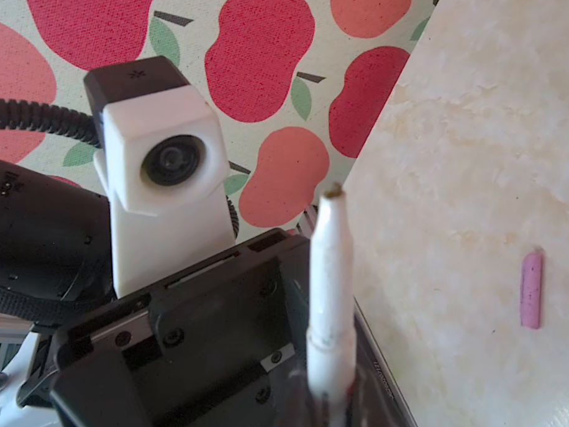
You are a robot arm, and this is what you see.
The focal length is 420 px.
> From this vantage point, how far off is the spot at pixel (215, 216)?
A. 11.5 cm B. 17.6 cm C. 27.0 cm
B. 17.6 cm
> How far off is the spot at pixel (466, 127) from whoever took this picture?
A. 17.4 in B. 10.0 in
A. 17.4 in
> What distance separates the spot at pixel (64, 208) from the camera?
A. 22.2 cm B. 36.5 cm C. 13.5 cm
A. 22.2 cm
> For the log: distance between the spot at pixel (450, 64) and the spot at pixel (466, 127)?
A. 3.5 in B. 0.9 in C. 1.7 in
A. 3.5 in
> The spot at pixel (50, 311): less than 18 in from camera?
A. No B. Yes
B. Yes
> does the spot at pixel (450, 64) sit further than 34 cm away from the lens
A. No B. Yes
B. Yes
